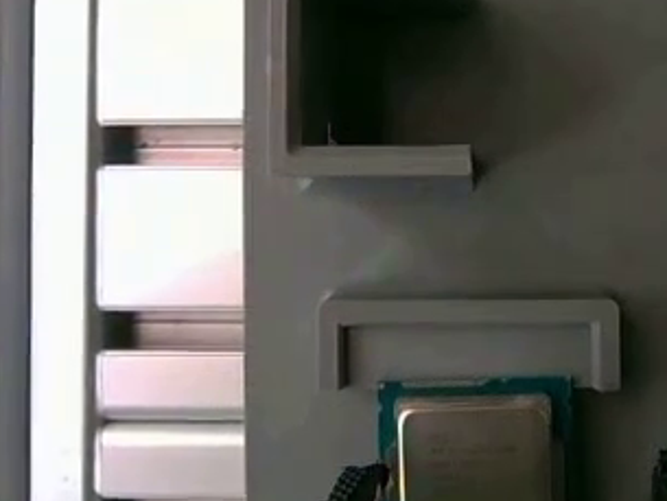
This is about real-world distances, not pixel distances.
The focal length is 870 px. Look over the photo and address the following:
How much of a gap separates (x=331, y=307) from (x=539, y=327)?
4.0cm

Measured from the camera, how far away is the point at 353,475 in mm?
150

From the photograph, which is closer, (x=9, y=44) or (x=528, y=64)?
(x=528, y=64)

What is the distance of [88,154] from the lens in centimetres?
19.5

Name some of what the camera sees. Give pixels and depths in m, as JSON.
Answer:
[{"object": "cpu", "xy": [473, 480], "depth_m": 0.166}]

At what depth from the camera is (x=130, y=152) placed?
0.199 meters

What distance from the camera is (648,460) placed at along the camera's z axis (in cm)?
17.4

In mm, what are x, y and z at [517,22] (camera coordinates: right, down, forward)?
(37, -47, 171)

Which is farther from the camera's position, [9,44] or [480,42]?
[9,44]

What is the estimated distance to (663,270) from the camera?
0.170 metres

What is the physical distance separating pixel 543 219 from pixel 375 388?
47 mm

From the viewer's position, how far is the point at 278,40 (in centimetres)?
14.1

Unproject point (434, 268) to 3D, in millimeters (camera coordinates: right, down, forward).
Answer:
(21, 4, 177)

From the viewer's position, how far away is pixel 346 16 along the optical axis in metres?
0.171

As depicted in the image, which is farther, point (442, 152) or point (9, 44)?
point (9, 44)

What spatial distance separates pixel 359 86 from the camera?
0.177m
